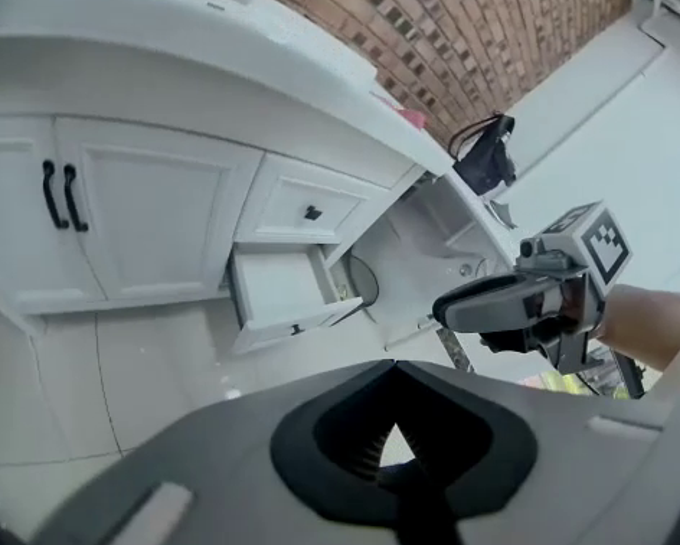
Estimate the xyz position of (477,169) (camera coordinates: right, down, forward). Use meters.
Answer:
(0.556, -0.430, 0.722)

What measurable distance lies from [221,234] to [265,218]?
0.094 meters

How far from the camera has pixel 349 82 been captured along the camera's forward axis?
201mm

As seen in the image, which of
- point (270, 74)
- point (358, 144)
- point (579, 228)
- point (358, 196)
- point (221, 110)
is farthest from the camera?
point (358, 196)

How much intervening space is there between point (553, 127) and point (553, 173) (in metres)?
0.274

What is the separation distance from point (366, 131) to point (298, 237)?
1.035 ft

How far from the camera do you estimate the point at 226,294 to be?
24.86 inches

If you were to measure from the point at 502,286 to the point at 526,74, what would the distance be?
1.345 m

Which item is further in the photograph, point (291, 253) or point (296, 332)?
point (291, 253)

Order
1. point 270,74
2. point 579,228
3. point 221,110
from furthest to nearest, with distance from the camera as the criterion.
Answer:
point 221,110, point 270,74, point 579,228

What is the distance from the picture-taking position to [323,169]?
14.44 inches

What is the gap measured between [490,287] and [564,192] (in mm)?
1178

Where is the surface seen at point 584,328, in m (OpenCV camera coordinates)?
(0.195, 0.053, 0.108)

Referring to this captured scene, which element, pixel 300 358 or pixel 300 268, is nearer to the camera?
pixel 300 268

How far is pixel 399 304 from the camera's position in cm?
95.0

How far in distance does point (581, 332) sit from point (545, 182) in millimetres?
1176

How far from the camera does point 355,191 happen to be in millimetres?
453

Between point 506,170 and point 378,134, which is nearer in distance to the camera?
point 378,134

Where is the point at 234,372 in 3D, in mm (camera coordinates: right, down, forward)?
(-364, 335, 702)

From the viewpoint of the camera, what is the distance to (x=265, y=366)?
0.769m

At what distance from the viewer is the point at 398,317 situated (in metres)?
0.981

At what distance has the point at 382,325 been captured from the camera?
117.4 centimetres

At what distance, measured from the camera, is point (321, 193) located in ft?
1.415
